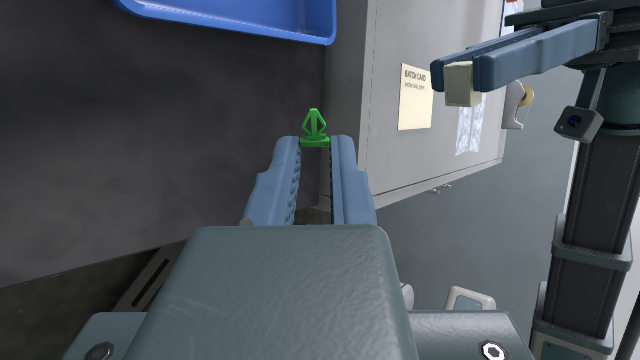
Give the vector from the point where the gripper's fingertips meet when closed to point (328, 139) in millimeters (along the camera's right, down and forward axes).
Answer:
(7, -5, -8)

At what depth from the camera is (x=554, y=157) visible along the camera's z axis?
1539 millimetres

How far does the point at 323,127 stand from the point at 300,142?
0.044ft

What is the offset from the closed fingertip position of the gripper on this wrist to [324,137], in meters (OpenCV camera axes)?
(0.005, -0.006, -0.009)

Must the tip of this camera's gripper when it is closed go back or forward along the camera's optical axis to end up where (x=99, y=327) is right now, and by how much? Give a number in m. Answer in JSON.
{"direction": "back", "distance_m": 0.107}

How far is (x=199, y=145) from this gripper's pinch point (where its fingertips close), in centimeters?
11.0

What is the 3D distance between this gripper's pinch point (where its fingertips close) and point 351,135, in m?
0.18

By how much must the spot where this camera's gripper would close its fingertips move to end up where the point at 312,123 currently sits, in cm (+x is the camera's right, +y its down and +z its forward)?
(-0.1, -1.2, -1.1)

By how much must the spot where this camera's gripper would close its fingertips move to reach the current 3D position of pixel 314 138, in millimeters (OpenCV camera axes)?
(0, -5, -8)

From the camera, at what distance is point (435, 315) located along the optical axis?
0.201 feet

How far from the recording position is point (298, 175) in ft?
0.49

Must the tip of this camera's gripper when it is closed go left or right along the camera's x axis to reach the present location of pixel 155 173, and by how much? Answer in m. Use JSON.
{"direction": "left", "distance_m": 0.105}

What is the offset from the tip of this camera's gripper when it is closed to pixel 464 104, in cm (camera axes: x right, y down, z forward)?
(7.9, -2.5, 0.6)

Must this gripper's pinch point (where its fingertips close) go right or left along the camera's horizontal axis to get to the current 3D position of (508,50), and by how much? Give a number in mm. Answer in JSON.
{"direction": "right", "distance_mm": 95}

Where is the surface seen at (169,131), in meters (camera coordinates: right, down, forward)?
(-0.100, -0.032, 0.218)

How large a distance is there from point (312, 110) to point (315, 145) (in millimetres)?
17

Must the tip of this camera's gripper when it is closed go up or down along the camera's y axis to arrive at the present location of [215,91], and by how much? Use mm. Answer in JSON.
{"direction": "up", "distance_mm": 50}

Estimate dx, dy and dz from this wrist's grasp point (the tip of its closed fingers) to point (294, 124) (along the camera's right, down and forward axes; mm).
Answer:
(-22, -39, 148)

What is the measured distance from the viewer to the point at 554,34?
0.17 meters
